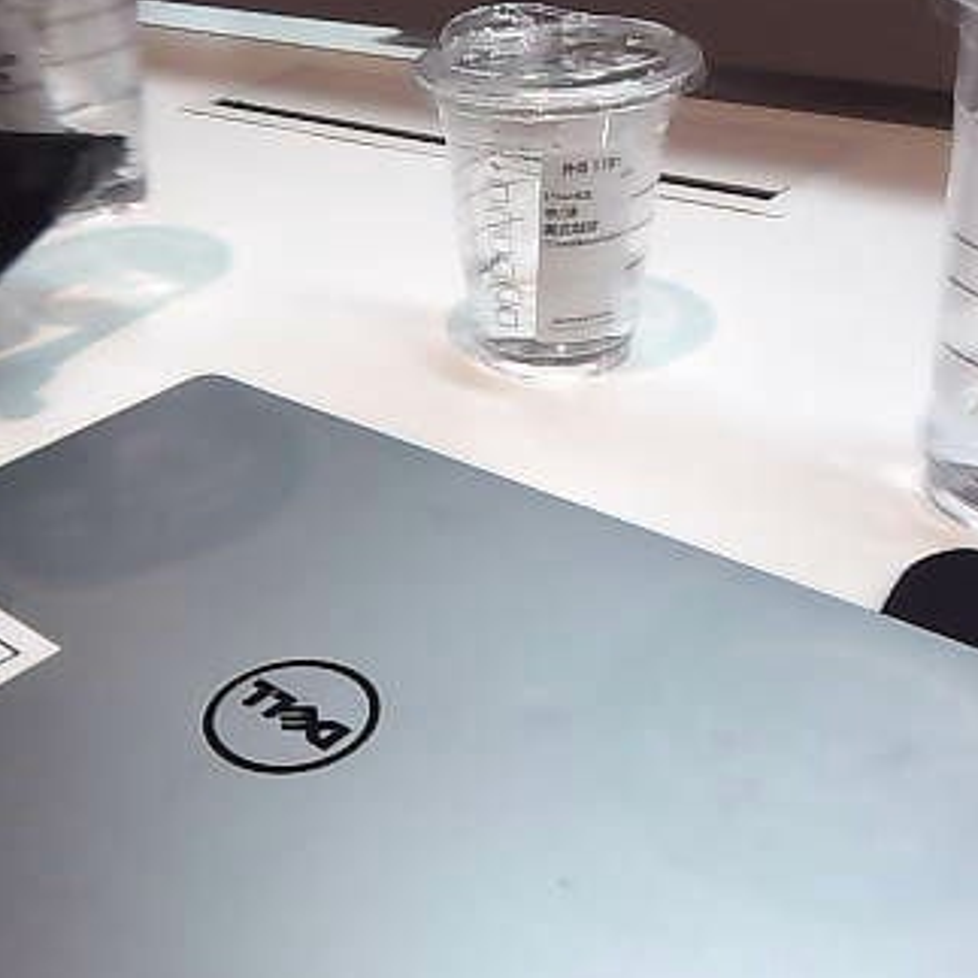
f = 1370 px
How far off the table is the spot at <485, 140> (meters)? 0.087 m
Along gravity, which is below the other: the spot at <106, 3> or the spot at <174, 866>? the spot at <174, 866>
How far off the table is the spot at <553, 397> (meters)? 0.000 m
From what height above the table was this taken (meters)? 0.219 m
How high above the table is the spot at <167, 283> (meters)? 0.000 m
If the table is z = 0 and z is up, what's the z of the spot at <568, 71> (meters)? 0.105 m
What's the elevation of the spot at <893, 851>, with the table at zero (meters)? 0.024 m
